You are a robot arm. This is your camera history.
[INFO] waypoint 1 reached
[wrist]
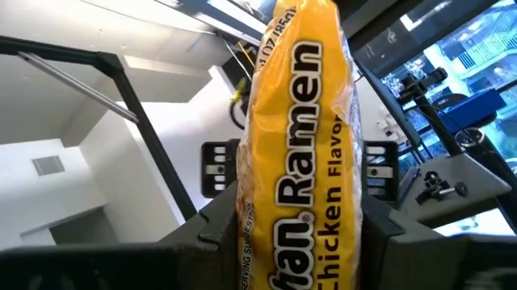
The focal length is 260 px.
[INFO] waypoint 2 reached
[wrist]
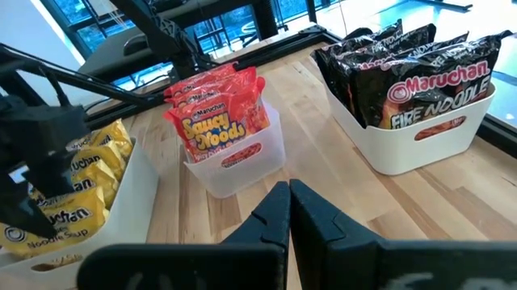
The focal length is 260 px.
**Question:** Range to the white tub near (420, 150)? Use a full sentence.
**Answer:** The photo places the white tub near (420, 150) at a depth of 0.30 metres.

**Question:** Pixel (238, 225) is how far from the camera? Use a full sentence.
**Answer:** The distance between the lens and pixel (238, 225) is 0.33 metres.

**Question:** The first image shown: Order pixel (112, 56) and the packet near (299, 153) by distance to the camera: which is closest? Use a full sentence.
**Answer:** Of pixel (112, 56) and the packet near (299, 153), the camera is closer to the packet near (299, 153).

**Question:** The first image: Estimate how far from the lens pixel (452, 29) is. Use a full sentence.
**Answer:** Pixel (452, 29) sits 3.01 metres from the camera.

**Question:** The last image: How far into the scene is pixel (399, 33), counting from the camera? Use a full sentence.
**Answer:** Seen from the camera, pixel (399, 33) lies at a depth of 0.38 metres.

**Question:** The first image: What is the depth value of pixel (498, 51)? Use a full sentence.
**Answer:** The z-distance from the camera to pixel (498, 51) is 2.88 metres.

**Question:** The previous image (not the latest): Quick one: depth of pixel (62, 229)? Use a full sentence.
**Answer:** Along the camera's viewing axis, pixel (62, 229) is 3.25 metres out.

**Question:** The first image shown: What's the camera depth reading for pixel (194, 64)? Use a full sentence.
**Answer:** Pixel (194, 64) has a depth from the camera of 3.73 metres.

